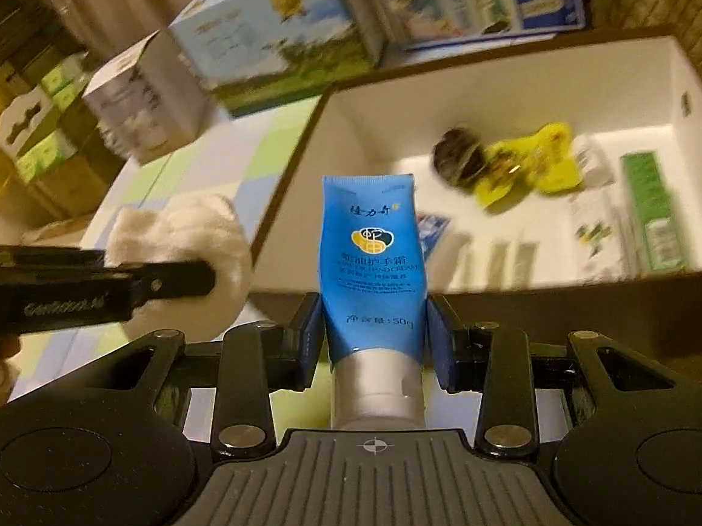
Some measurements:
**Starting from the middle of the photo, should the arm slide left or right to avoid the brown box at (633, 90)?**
left

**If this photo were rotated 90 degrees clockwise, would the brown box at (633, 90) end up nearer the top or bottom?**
bottom

